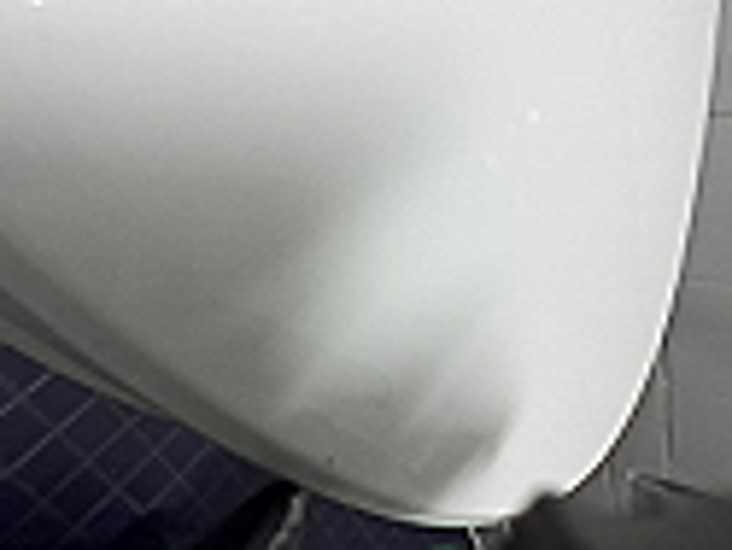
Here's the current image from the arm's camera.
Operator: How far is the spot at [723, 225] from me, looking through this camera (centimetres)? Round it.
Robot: 46
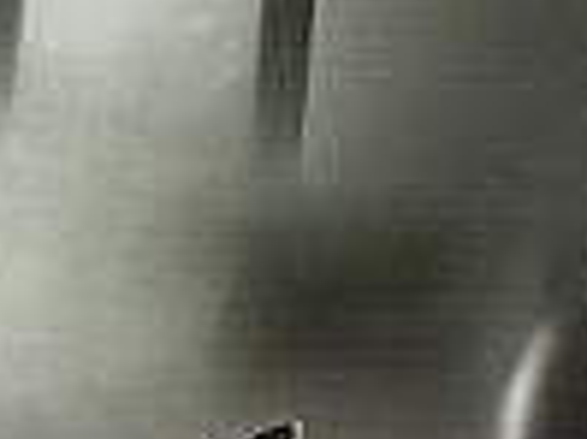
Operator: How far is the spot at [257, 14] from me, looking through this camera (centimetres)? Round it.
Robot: 17
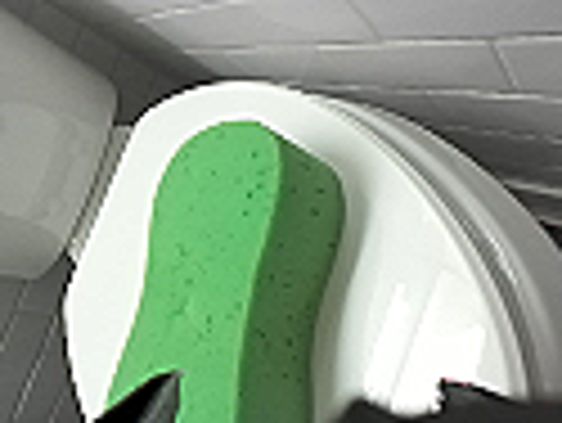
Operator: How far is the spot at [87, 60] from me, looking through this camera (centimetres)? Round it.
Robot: 63
